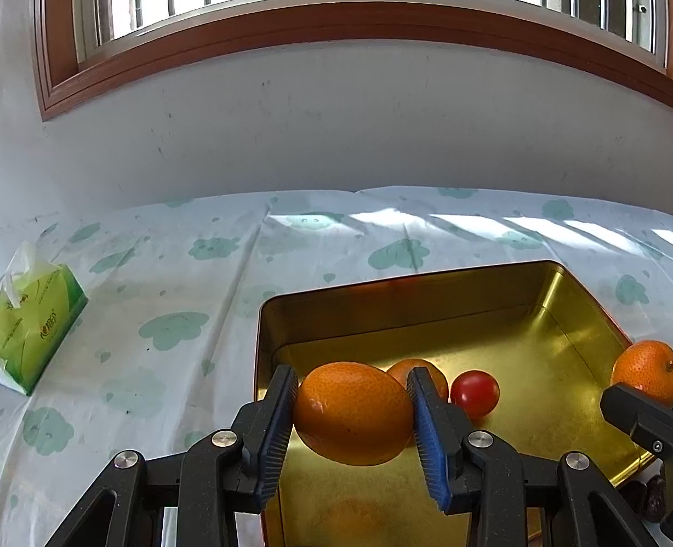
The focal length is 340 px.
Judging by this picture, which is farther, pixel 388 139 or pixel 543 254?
pixel 388 139

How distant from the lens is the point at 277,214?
16.41 inches

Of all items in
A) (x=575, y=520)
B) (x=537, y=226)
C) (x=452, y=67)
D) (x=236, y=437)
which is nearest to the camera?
(x=575, y=520)

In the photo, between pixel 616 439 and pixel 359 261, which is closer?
pixel 616 439

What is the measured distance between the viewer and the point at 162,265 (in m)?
0.35

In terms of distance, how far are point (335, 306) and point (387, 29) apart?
1.489 feet

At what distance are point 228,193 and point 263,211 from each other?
9.14 inches

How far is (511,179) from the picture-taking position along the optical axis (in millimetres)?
556

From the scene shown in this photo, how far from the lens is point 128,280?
329mm

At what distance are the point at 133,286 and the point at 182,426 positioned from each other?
0.19 metres

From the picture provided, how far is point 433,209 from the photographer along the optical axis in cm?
40.8

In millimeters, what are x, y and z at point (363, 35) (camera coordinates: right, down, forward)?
(37, -374, 432)

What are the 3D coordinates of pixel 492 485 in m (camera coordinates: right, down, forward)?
(0.034, 0.046, 0.057)

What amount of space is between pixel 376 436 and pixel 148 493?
6.8cm

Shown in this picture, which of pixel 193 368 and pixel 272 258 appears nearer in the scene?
pixel 193 368

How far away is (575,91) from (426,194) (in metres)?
0.39

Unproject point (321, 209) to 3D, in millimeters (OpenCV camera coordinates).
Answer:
(-19, -82, 423)

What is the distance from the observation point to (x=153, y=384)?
219 millimetres

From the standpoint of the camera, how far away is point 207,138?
55.3 centimetres

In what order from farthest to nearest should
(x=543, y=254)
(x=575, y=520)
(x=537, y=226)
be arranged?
(x=537, y=226) → (x=543, y=254) → (x=575, y=520)

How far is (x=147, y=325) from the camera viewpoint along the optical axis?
27.2 centimetres

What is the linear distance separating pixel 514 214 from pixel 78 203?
0.90 meters

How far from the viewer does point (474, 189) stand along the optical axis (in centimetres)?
44.0
